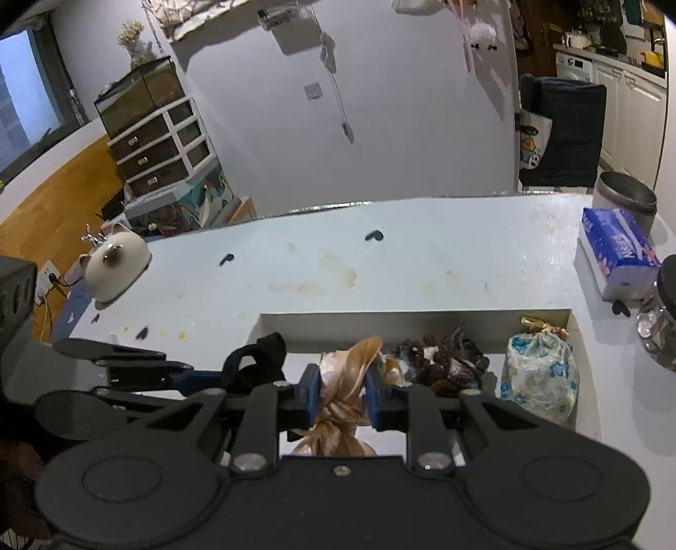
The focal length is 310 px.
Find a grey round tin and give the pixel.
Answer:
(625, 199)

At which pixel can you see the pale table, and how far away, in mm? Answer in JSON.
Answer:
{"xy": [423, 262], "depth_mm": 394}

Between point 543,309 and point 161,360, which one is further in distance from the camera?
point 543,309

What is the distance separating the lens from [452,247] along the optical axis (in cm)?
40.0

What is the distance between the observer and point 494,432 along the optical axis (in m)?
0.063

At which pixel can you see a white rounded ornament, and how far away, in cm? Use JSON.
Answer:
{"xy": [116, 269], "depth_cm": 52.9}

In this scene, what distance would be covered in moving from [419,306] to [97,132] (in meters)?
1.614

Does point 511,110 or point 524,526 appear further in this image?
point 511,110

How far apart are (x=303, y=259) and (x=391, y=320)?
21.4cm

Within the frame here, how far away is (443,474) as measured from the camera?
0.051 meters

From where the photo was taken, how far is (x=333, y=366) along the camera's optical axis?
0.427 ft

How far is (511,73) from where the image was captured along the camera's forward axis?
71.8 centimetres

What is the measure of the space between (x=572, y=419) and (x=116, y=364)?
0.350m

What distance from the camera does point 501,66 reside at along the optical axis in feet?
2.318

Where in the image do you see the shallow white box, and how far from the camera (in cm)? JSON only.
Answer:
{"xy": [380, 324], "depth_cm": 29.6}

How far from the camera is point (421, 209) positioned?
0.476 metres

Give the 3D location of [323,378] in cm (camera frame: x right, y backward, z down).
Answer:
(-0.9, -12.5, 3.4)

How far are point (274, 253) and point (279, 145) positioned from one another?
0.783 m

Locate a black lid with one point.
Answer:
(669, 280)

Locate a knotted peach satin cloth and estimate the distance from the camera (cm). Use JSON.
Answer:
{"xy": [344, 398], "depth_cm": 12.0}

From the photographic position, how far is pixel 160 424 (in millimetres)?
67

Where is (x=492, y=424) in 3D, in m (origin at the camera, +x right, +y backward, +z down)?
(0.036, -0.067, 0.032)

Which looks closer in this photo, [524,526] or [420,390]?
[524,526]
